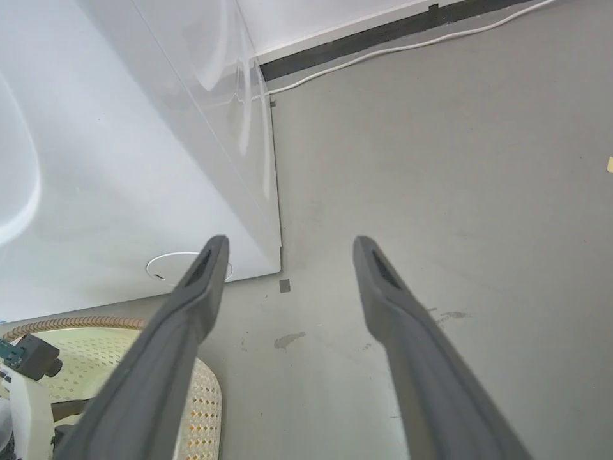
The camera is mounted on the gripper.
Prompt: Estimate how far from the lens the spot at (280, 182) is. [m] Digits only.
Response: 0.599

Prompt: the depth at the spot at (580, 150)? [m] Digits only.
Response: 0.488

Prompt: Is the spot at (269, 41) nearer the camera than the spot at (227, 390) is?
Response: No

Prompt: Distance from camera to the spot at (504, 259): does it exceed 0.2 metres?
Response: Yes

Prompt: The spot at (477, 91) and the spot at (438, 357): which is further from the camera?
Response: spot at (477, 91)

Prompt: how far between the spot at (438, 357) and the spot at (580, 150)
[m] Digits only.
Response: 0.588

